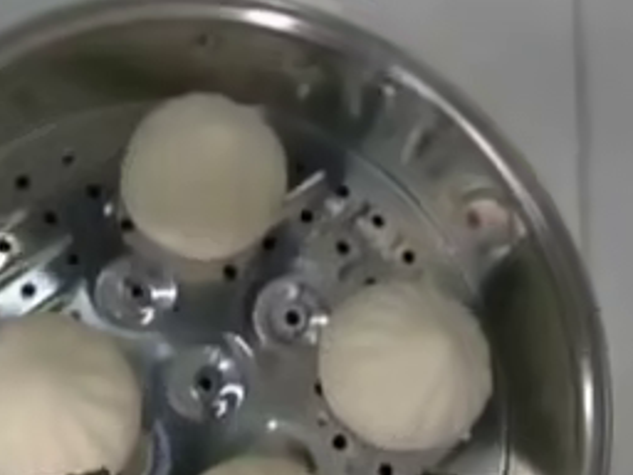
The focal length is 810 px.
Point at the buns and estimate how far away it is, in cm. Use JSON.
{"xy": [203, 174], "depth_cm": 34.5}
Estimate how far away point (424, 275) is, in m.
0.393
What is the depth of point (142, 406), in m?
0.329
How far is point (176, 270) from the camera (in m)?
0.374
